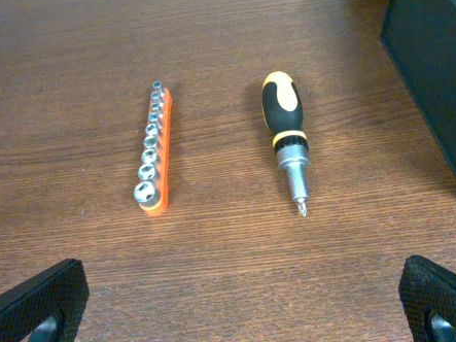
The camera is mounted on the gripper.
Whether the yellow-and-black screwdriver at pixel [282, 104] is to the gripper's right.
yes
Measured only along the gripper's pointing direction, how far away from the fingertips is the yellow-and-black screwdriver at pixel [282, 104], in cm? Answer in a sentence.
The yellow-and-black screwdriver at pixel [282, 104] lies ahead of the gripper tips, along the gripper axis, by 16.8 centimeters.
